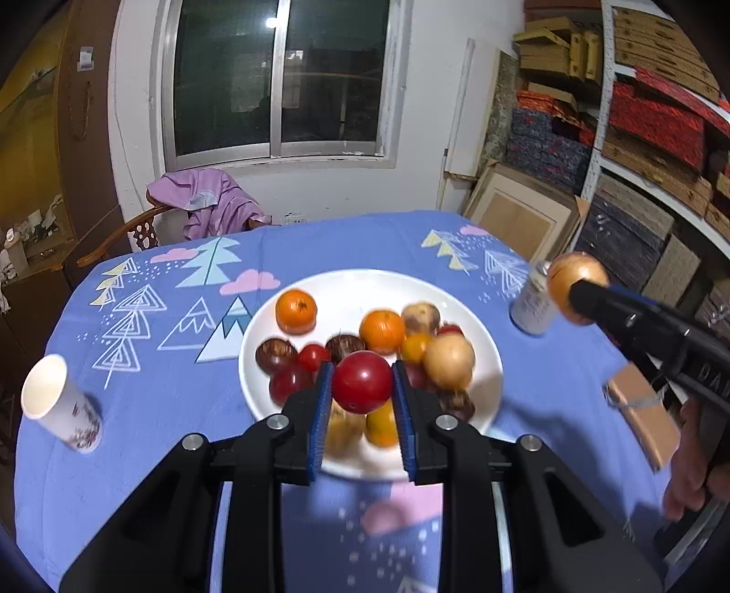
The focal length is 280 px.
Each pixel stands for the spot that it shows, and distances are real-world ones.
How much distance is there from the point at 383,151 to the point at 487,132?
0.611 m

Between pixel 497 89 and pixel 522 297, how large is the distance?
4.758ft

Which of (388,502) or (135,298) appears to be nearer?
(388,502)

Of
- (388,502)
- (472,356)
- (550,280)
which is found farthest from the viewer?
(472,356)

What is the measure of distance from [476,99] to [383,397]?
1.586 metres

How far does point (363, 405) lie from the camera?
0.355 feet

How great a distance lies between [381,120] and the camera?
47.96 inches

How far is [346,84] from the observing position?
3.508ft

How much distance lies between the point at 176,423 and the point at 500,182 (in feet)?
5.113

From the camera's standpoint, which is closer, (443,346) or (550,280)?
(550,280)

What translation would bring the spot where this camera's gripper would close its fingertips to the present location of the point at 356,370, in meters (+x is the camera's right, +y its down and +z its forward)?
(-0.001, -0.007, -0.022)

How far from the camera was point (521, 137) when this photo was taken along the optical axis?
1164 millimetres

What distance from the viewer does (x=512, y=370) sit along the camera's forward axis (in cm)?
29.2

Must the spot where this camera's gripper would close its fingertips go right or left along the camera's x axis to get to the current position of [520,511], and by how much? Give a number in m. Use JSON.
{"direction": "right", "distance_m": 0.041}

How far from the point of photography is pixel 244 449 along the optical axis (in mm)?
65

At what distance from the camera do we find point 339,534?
0.501ft

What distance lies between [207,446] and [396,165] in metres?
1.446

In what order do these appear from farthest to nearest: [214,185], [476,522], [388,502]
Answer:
1. [214,185]
2. [388,502]
3. [476,522]

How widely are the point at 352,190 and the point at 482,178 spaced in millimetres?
724

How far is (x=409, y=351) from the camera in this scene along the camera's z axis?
25.9 cm

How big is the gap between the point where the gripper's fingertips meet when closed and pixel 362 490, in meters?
0.126

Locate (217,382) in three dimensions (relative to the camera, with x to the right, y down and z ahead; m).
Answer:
(-0.144, 0.082, 0.248)

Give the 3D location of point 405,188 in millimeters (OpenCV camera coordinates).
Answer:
(234, -594, 1385)

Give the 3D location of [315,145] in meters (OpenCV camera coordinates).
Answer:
(-0.225, -0.762, 1.218)

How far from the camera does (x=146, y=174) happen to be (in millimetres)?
892

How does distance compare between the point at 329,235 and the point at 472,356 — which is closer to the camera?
the point at 472,356

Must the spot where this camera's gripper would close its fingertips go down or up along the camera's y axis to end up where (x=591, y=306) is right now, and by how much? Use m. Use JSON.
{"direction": "up", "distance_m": 0.032}
